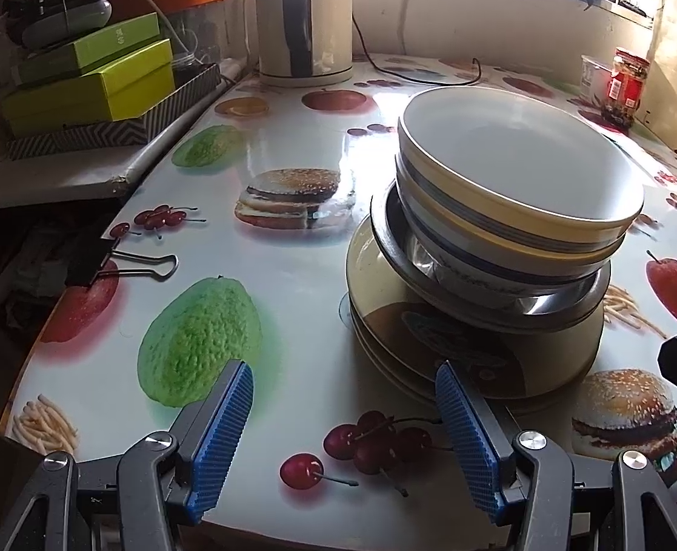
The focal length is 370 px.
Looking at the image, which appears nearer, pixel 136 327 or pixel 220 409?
pixel 220 409

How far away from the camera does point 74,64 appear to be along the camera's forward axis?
12.25 inches

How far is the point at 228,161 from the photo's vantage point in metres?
0.335

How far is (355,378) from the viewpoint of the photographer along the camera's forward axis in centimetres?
18.5

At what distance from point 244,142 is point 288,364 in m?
0.260

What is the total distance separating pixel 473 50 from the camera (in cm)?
62.5

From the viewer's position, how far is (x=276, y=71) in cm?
47.5

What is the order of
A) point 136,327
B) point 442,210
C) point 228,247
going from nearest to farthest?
point 442,210, point 136,327, point 228,247

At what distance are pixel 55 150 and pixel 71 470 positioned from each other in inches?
21.01

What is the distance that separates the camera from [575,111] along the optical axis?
48.6cm

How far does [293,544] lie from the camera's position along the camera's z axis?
0.421 ft

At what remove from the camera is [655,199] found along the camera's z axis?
0.308 m

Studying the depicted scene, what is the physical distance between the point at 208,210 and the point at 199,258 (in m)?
0.056

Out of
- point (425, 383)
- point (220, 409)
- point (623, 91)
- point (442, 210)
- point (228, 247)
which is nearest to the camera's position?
point (220, 409)

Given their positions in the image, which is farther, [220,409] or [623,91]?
[623,91]

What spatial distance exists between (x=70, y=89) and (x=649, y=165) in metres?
0.779

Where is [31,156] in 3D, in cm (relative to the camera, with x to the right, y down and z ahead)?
(-47.9, -18.3, 41.0)

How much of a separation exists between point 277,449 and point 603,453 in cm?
16.8

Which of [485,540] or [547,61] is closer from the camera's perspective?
[485,540]

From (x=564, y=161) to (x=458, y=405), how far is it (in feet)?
0.414

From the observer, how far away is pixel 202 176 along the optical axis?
318 millimetres

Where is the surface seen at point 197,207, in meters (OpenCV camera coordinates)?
(-0.116, -0.056, 0.287)

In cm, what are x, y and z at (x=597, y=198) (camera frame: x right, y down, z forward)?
(10.9, -3.2, 12.7)
